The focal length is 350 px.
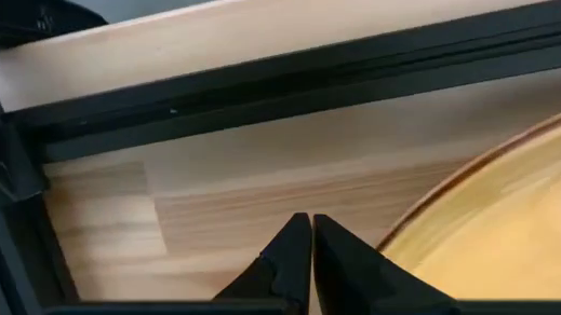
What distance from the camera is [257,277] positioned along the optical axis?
0.064 meters

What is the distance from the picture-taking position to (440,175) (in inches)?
5.62

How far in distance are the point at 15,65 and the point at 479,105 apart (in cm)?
18.7

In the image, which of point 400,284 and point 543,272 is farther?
point 543,272

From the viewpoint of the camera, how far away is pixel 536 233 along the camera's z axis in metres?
0.131

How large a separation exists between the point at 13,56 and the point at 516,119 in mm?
203

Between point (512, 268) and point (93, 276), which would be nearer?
point (512, 268)

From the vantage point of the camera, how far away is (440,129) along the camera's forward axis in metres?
0.139

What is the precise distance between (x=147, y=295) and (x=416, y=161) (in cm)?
14.0

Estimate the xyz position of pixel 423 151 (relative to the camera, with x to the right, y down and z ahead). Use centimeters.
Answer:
(5.7, -0.2, 14.1)

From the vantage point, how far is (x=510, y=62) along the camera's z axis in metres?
0.124

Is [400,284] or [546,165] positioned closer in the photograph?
[400,284]

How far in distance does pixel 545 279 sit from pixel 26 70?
8.87 inches

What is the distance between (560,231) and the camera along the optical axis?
0.430 ft

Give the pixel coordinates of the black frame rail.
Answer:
(307,72)

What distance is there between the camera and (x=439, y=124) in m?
0.138

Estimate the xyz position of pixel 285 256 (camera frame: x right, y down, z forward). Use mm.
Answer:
(1, 21, 74)

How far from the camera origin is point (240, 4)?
13.3cm
